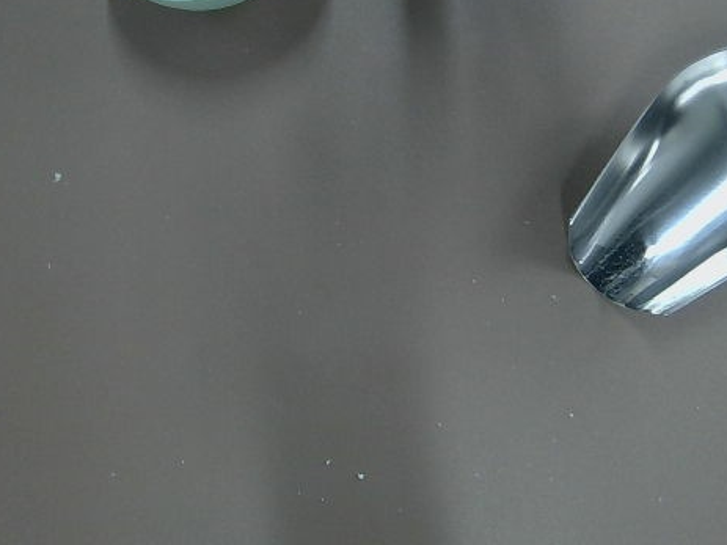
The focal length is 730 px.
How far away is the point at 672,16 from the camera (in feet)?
1.275

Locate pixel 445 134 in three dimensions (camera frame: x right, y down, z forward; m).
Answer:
(0.046, -0.078, 0.403)

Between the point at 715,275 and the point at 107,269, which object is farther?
the point at 107,269

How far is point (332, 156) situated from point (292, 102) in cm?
3.9

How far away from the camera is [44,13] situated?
0.440m

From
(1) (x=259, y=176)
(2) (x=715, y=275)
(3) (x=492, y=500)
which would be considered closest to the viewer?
(2) (x=715, y=275)

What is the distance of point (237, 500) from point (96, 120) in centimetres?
23.4

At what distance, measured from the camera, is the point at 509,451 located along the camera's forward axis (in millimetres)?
391

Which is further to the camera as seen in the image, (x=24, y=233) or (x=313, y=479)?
(x=24, y=233)

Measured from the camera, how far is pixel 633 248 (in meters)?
0.371

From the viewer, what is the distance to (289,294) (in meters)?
0.411

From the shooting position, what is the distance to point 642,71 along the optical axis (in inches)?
15.35

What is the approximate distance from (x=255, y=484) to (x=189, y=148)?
7.63 inches

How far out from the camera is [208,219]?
420 millimetres

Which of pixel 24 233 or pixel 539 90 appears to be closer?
pixel 539 90

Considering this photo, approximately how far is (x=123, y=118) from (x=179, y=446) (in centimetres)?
19.3

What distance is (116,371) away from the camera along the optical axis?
42.3 centimetres

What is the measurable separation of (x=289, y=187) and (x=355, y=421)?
0.136 metres

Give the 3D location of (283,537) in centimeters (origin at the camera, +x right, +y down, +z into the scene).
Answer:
(-4.3, 14.4, 40.6)

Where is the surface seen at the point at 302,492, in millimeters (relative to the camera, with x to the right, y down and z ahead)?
(-33, 120, 406)

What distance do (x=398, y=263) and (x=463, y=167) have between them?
0.065 meters

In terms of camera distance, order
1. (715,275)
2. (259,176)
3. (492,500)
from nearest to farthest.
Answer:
(715,275)
(492,500)
(259,176)

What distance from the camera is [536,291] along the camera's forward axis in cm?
39.3
